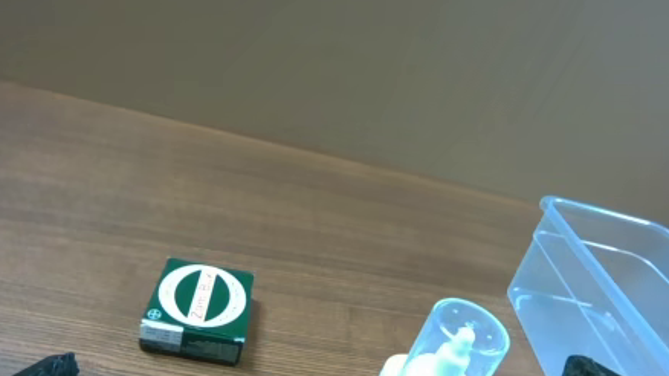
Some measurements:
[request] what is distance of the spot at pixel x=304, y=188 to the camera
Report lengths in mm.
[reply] 538 mm
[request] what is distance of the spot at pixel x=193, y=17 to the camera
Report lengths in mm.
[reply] 542 mm
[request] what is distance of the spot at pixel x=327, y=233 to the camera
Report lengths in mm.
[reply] 473 mm
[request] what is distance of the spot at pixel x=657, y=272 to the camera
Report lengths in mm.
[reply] 448 mm
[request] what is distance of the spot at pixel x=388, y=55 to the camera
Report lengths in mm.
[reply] 572 mm
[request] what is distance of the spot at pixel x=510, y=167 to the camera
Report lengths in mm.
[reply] 649 mm
